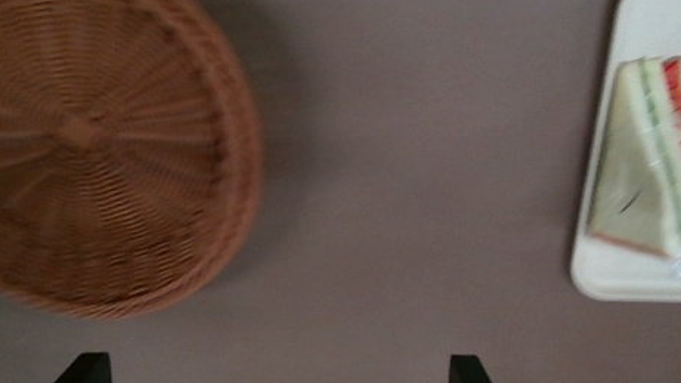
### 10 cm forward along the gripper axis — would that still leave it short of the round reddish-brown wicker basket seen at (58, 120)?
Yes.

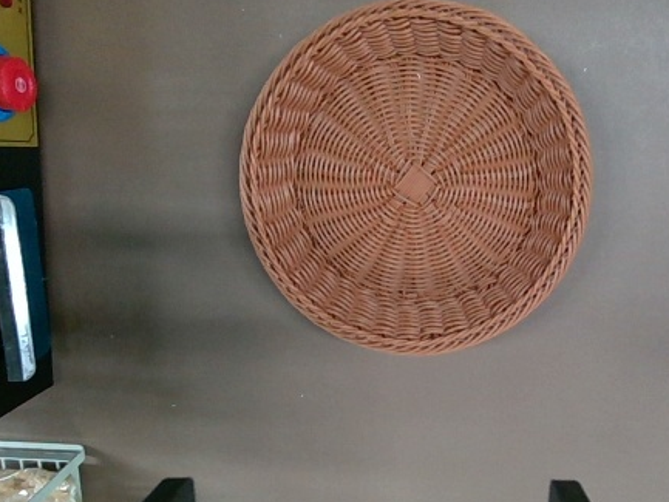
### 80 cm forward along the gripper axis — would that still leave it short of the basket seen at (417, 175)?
No.

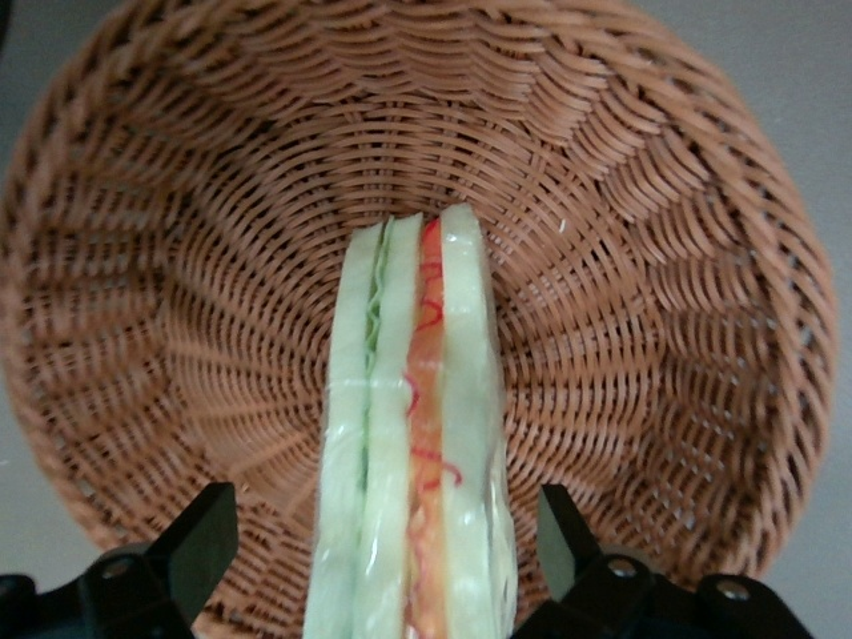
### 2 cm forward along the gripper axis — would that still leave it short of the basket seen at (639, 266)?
Yes.

